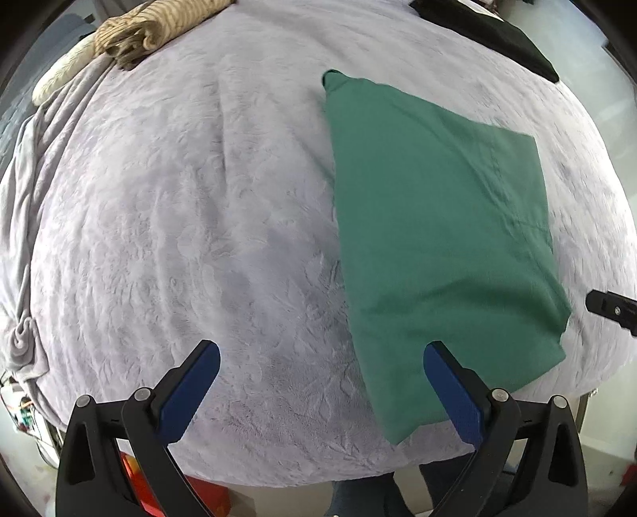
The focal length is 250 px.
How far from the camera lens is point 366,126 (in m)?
0.231

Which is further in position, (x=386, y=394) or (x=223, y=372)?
(x=223, y=372)

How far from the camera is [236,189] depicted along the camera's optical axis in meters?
0.277

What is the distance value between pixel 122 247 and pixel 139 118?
31.9 centimetres

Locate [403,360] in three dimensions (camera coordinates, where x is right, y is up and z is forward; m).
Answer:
(0.066, -0.072, 0.172)

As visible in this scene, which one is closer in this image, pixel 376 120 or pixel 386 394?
pixel 386 394

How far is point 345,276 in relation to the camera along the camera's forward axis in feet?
0.654

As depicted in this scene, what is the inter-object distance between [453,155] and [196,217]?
1.002 feet

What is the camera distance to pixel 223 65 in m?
0.359

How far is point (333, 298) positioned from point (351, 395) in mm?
98

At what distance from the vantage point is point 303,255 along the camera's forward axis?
0.249 metres

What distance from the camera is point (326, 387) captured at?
0.708 feet

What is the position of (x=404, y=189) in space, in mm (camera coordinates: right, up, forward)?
(82, 73, 213)

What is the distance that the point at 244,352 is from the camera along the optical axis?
8.97 inches

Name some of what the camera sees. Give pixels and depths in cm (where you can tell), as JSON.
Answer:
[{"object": "grey plush bed cover", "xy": [179, 222], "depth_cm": 27.1}, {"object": "crumpled grey sheet", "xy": [24, 198]}, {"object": "striped beige cloth", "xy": [147, 28]}, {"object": "green garment", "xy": [442, 222], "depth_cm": 20.6}, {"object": "black garment", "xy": [497, 31]}]

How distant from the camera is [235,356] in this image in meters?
0.228

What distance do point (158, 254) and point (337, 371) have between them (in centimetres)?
25.1
